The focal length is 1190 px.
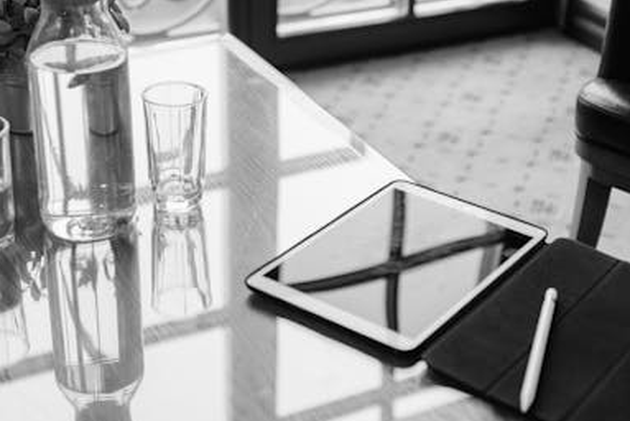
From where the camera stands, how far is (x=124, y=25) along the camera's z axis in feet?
4.49

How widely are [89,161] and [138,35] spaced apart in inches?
62.3

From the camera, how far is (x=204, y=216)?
1231 millimetres

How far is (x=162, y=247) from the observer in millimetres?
1177

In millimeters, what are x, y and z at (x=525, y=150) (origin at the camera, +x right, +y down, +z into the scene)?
(452, -129, 2533)

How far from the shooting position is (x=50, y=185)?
1167mm

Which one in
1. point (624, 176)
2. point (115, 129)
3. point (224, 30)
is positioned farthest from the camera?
point (224, 30)

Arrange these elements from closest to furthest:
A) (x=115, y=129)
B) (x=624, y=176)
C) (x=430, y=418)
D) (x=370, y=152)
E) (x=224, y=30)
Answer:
(x=430, y=418) < (x=115, y=129) < (x=370, y=152) < (x=624, y=176) < (x=224, y=30)

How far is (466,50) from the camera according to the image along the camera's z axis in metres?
3.06

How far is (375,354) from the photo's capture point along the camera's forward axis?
3.34 ft

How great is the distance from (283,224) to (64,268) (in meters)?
0.22

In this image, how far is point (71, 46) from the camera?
1115mm

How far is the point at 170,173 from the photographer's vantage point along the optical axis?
124cm

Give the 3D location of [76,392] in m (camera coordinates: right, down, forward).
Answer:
(-0.19, 0.15, 0.98)

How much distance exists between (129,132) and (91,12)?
0.41 feet

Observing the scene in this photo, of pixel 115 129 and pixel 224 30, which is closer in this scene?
pixel 115 129

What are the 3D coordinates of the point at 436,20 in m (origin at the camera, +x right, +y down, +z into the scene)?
(0.31, -0.49, 3.02)

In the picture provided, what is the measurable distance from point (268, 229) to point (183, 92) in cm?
17

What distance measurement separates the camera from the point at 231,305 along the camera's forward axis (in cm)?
109

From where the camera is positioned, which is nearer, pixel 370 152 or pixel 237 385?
pixel 237 385

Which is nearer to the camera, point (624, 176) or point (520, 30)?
point (624, 176)

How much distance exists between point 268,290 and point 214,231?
14cm

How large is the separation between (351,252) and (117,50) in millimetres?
293
